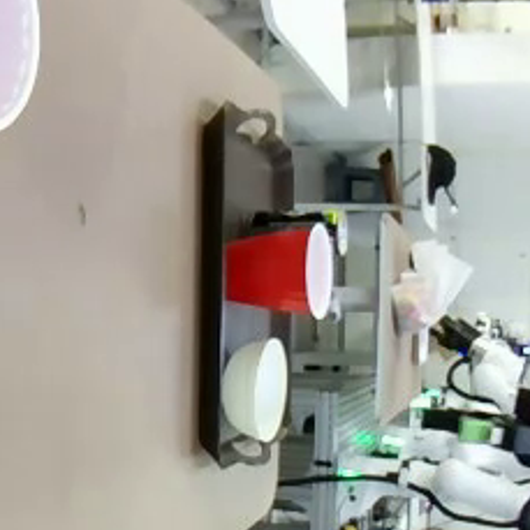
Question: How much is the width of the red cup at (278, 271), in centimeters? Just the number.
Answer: 7.8

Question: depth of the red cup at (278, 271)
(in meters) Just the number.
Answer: 0.830

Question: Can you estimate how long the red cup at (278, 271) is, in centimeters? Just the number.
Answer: 11.4

